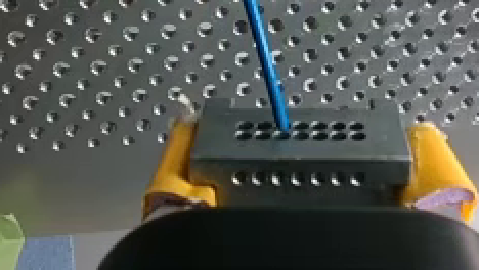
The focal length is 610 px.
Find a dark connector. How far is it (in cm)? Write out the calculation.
Pixel: (297, 142)
Edges: (191, 152), (408, 160)
Size in pixels = √((408 − 191)² + (160 − 152)²) = 217 px
Real size ≈ 4.2 cm
Distance from the camera = focal length × real size ÷ size in pixels = 610 × 4.2 ÷ 217 = 11.8 cm
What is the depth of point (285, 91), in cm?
37.1
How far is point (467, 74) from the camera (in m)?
0.386
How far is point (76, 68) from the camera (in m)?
0.346
